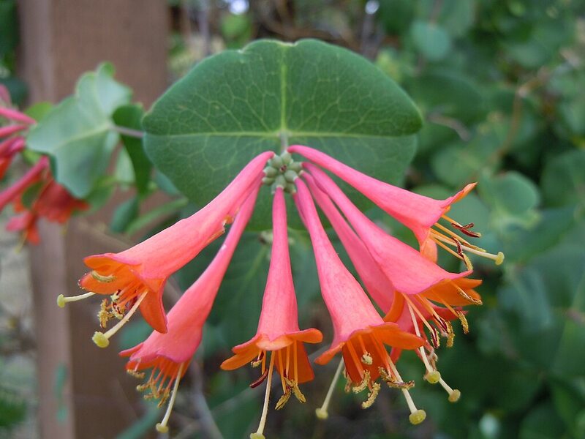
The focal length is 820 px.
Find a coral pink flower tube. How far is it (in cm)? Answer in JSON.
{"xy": [183, 325], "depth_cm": 13.9}
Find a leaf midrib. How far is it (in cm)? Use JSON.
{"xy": [278, 133], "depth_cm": 16.7}
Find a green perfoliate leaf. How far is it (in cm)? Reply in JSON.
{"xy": [278, 115], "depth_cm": 16.4}
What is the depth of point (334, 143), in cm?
16.6
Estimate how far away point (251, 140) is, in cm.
16.5
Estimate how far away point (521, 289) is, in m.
0.216
